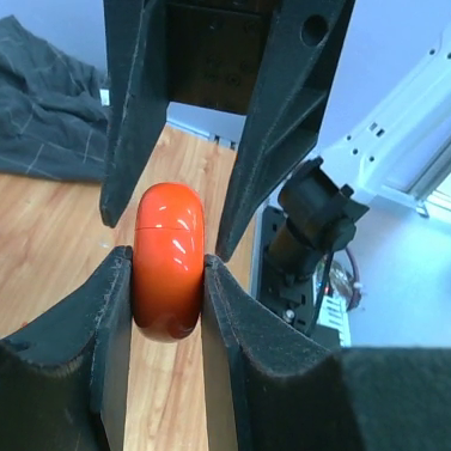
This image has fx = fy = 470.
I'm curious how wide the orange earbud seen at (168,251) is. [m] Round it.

0.02 m.

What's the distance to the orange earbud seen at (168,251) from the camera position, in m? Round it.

0.12 m.

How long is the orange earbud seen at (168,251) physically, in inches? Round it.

2 in.

